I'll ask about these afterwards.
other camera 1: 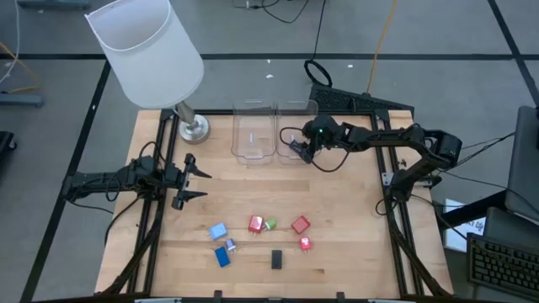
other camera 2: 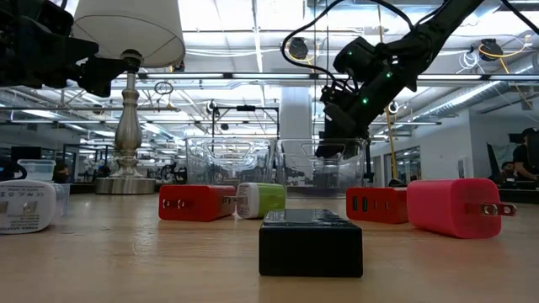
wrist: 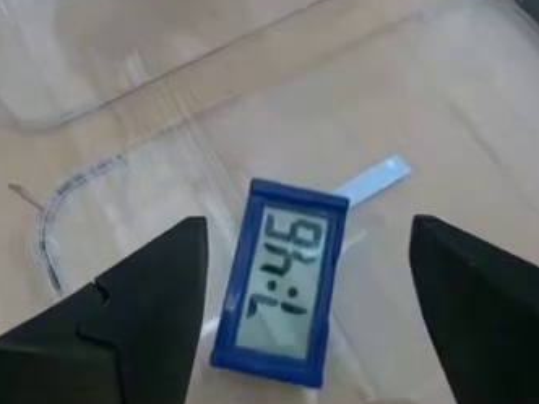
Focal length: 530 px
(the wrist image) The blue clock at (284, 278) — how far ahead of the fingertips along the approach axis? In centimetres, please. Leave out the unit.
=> 4.6
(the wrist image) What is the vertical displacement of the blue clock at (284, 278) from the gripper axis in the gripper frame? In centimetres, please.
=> 4.3 down
